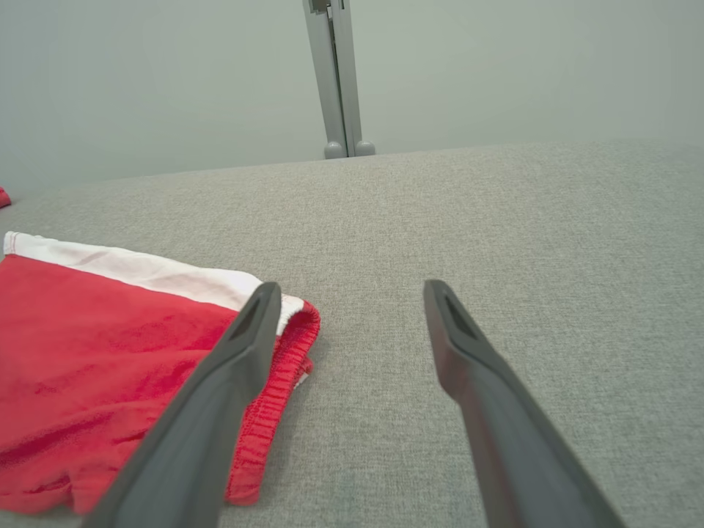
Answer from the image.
Q: closest to cam between pixel [602, 303] and the aluminium frame post at [334, 74]?
A: pixel [602, 303]
Q: closest to cam between pixel [526, 133] and pixel [314, 472]?
A: pixel [314, 472]
Q: closest to cam between pixel [270, 36] and pixel [180, 347]?
A: pixel [180, 347]
Q: closest to cam between pixel [552, 442] and the bare pale wall at [89, 74]?
A: pixel [552, 442]
Q: If you measured straight from the bare pale wall at [89, 74] to pixel [552, 442] with a ruler, what would you get? (in centimetres) No need to be exact. Just the number.
A: 92
Q: How far does pixel [670, 32] lie from the point of view of this shot? (in centimetres) No need to be exact. Just the number.
A: 57
